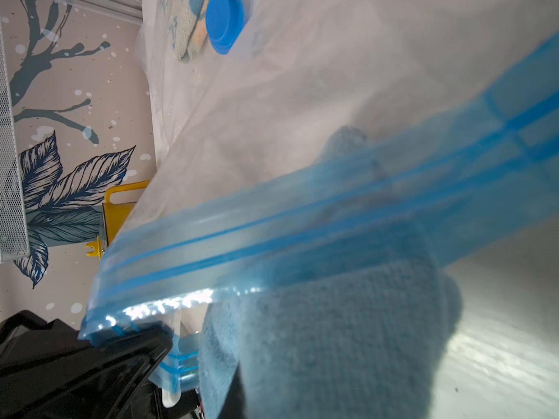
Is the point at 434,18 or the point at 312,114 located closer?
the point at 434,18

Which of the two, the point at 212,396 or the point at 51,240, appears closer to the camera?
the point at 212,396

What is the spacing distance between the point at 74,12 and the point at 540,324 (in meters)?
0.87

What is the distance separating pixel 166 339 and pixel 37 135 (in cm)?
66.3

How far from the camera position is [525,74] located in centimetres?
8.8

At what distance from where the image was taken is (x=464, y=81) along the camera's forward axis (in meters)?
0.10

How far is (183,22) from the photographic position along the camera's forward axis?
0.36 m

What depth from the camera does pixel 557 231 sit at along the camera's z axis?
0.09 meters

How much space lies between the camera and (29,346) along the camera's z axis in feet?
0.42

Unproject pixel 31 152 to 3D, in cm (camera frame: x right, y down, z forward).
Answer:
(-56.0, -11.9, 52.6)

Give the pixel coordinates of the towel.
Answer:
(340,349)

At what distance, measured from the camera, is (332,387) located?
63 millimetres

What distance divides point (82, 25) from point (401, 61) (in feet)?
2.52

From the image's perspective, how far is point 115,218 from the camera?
465mm

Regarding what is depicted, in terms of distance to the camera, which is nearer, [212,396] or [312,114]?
[212,396]

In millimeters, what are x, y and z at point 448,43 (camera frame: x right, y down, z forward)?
(72, -66, 104)

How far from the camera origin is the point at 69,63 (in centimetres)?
55.0

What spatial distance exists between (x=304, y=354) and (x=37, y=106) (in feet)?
2.48
